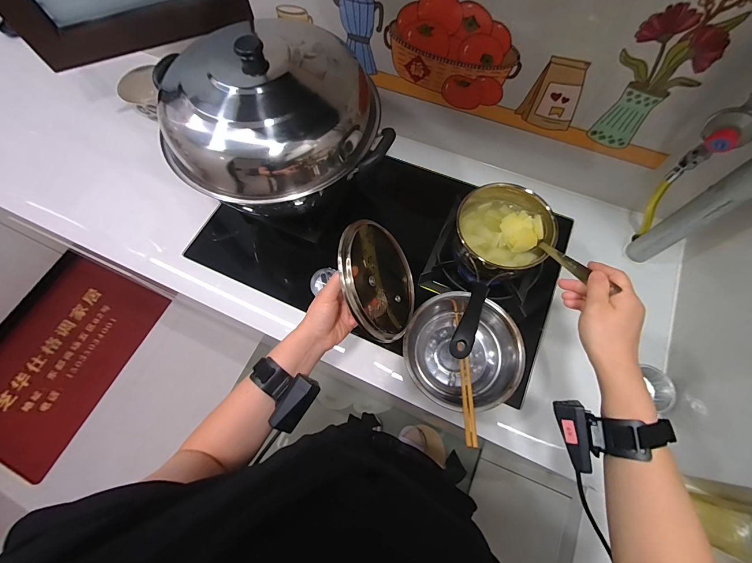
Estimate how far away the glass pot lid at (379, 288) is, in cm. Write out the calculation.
Edges: (356, 221), (396, 341)
Real span ~ 17.5 cm
Apparent span = sqrt((396 - 356)**2 + (341 - 221)**2) = 126 px
Focal length ~ 330 px
Distance = focal length * real span / apparent span = 330 * 17.5 / 126 = 45.8 cm
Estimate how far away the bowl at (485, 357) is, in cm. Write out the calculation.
Edges: (402, 351), (525, 351)
Real span ~ 22.5 cm
Apparent span = 525 - 402 = 123 px
Distance = focal length * real span / apparent span = 330 * 22.5 / 123 = 60.4 cm
